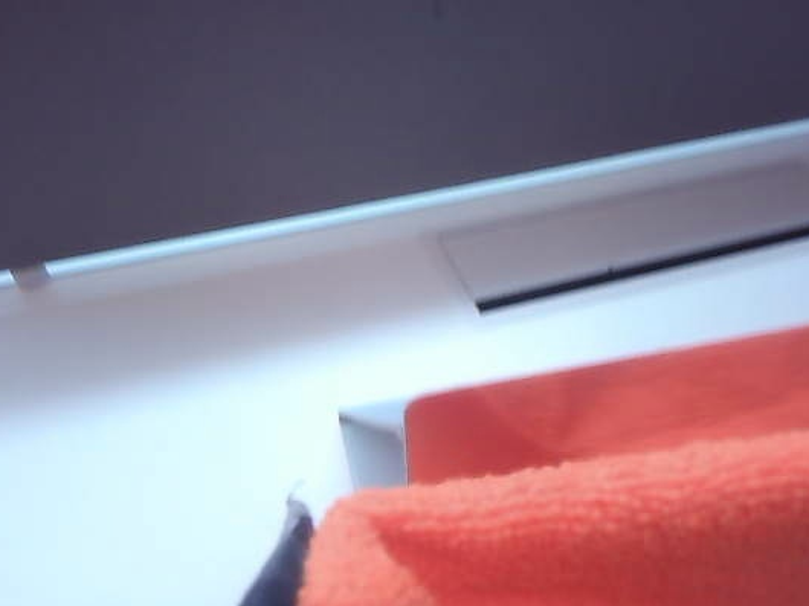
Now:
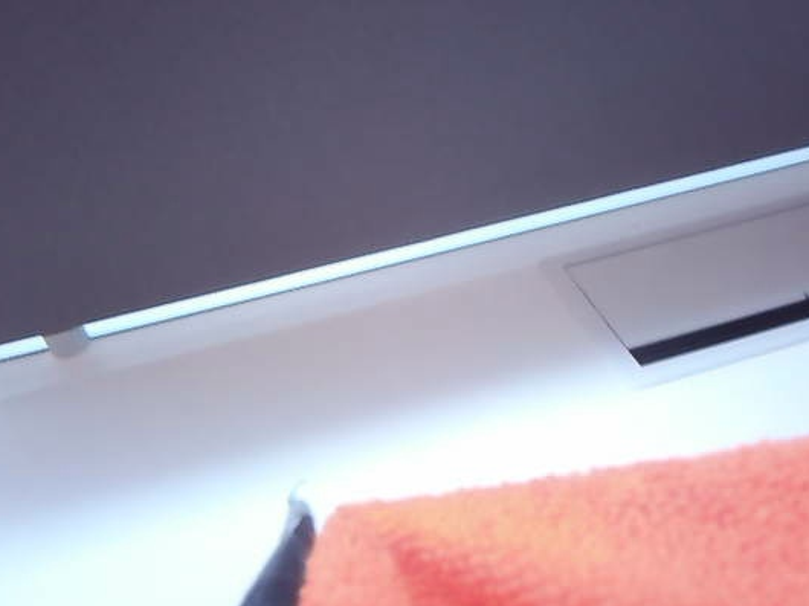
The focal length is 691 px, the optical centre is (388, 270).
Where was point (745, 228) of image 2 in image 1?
[578, 213]
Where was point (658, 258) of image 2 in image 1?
[510, 234]
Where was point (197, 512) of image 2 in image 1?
[142, 408]
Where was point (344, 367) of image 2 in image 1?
[260, 306]
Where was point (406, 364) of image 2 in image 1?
[309, 306]
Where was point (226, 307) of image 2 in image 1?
[166, 257]
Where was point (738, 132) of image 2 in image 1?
[575, 139]
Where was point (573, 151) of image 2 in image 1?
[447, 147]
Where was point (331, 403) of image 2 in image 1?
[249, 333]
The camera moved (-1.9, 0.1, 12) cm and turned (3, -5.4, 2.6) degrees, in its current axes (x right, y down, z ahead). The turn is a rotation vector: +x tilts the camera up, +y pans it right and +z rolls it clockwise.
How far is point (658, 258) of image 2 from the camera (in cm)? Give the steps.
Match in image 1: (510, 234)
Lens distortion: small
Without the rotation = (510, 234) rotated by (-3, 5.4, -2.6) degrees = (577, 263)
Parallax in x = 577 - 658 = -81 px
Pixels from centre = 577 - 388 = 189 px
Depth = (focal length * move right - pixels from centre * move ahead) / parallax = (691 * (-1.9) - 189 * 12) / (-81) = (-1312.9 - 2268) / (-81) = -3580.9 / (-81) = 44.2 cm
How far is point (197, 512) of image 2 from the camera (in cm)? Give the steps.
Match in image 1: (142, 408)
Lens distortion: small
Without the rotation = (142, 408) rotated by (-3, 5.4, -2.6) degrees = (218, 451)
Parallax in y = 451 - 512 = -61 px
Pixels from centre = 451 - 270 = 181 px
Depth = (focal length * move down - pixels from centre * move ahead) / parallax = (691 * 0.1 - 181 * 12) / (-61) = (69.1 - 2172) / (-61) = -2102.9 / (-61) = 34.5 cm
